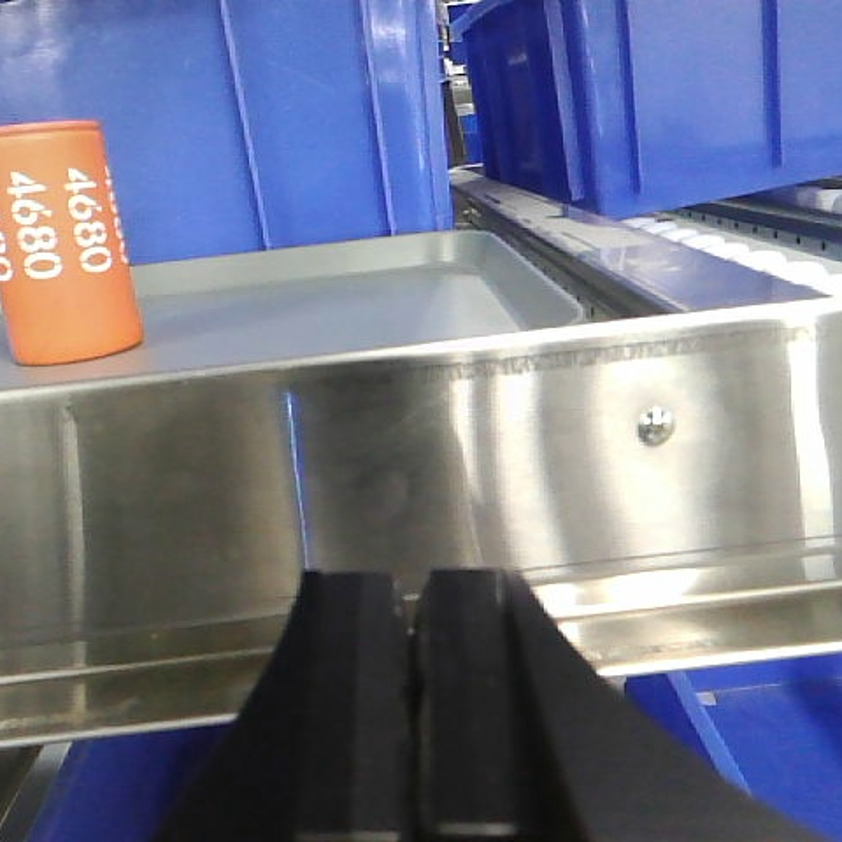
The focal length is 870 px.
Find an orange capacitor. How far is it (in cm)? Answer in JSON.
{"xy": [53, 241], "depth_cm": 29.7}
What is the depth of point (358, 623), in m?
0.098
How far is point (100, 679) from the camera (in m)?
0.223
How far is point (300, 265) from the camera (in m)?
0.448
